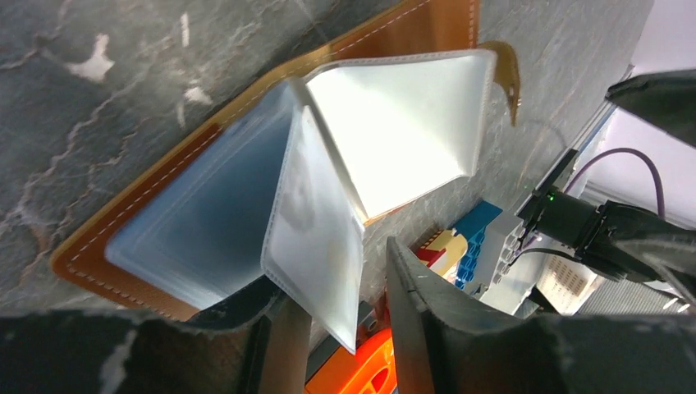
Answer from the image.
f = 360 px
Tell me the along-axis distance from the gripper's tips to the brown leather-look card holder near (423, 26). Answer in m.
0.047 metres
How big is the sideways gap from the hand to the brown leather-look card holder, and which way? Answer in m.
Right: 0.027 metres
